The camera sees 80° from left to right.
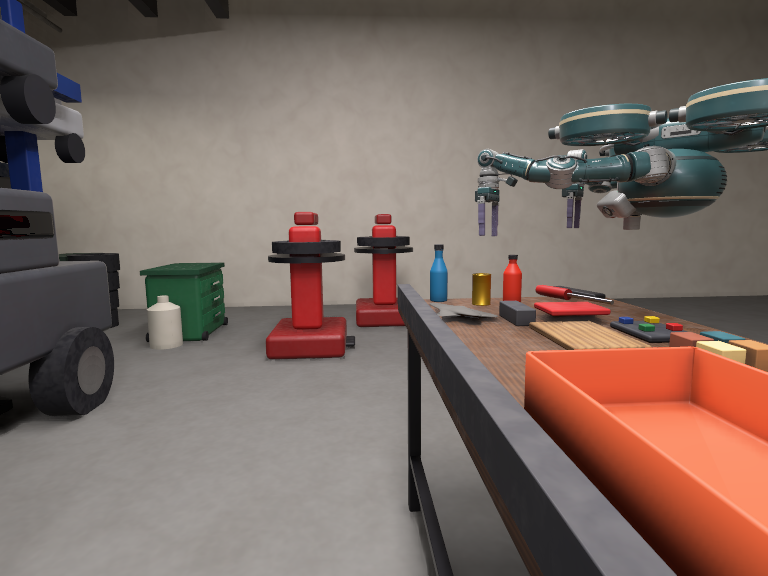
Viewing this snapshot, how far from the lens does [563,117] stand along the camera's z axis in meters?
1.304

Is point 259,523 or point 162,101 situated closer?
point 259,523

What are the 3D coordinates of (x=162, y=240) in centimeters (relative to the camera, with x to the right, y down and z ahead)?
(-317.9, -68.2, 653.8)

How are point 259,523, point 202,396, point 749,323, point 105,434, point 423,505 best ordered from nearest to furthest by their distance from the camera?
point 423,505 < point 259,523 < point 105,434 < point 202,396 < point 749,323

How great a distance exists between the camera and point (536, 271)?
694.6 cm

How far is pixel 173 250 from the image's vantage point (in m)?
6.567

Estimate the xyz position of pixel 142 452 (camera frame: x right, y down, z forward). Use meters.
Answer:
(-1.275, 0.868, 2.404)

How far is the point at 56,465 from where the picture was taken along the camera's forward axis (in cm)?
228.2

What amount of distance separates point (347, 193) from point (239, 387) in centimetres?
391.1

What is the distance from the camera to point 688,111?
3.719ft

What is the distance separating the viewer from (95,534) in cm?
176.6

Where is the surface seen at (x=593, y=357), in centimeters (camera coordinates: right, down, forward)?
(32.7, 10.8, 71.1)

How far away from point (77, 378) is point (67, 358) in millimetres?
165

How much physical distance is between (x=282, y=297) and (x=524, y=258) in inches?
145.13

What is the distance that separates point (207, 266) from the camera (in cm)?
492.3

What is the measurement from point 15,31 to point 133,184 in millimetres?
3427

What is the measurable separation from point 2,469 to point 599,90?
766.0 centimetres

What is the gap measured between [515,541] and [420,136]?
656.7 cm

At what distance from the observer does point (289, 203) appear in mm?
6578

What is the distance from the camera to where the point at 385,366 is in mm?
3816

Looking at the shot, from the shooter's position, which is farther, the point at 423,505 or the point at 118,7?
the point at 118,7

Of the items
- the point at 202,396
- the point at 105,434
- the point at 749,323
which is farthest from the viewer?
the point at 749,323

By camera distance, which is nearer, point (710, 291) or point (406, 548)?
point (406, 548)
